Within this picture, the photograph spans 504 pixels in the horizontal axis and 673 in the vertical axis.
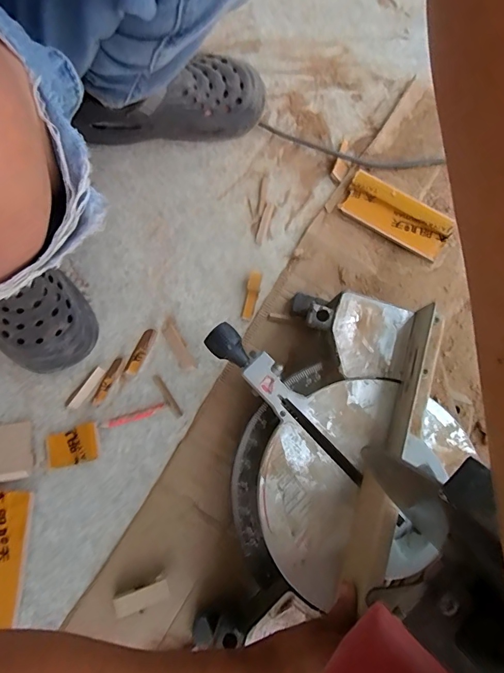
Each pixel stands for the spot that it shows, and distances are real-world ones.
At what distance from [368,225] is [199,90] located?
307 millimetres

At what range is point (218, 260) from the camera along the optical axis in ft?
1.92

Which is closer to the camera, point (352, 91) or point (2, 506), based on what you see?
point (2, 506)

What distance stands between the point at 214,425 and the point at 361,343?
0.713ft

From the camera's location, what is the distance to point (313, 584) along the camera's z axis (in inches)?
16.86

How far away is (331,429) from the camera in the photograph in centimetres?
46.1

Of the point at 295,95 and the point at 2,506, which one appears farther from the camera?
the point at 295,95

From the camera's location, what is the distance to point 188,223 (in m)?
0.60

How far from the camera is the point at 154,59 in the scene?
1.178ft

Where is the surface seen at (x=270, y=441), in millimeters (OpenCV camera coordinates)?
(22, 121, 464)

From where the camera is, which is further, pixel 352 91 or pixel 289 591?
pixel 352 91

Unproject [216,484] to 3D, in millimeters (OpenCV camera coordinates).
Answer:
(-47, 192, 520)

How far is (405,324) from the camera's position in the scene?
49.5 cm

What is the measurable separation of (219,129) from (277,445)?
1.518 feet

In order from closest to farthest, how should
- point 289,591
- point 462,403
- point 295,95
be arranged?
point 289,591 → point 462,403 → point 295,95

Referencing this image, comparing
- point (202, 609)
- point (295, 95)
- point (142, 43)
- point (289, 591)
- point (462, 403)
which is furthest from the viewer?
point (295, 95)

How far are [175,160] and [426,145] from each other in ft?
1.27

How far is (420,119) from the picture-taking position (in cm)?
63.6

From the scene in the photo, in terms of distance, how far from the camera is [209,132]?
0.61 meters

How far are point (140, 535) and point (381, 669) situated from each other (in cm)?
45.6

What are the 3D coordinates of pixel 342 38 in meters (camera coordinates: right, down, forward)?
(0.150, -0.495, 0.666)

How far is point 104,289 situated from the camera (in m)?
0.57

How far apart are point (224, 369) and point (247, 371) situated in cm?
8.0
